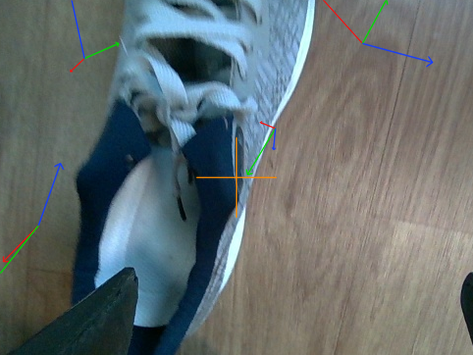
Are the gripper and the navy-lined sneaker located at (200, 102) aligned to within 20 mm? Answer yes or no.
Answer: no
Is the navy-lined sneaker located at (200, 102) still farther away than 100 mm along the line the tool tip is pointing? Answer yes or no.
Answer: no
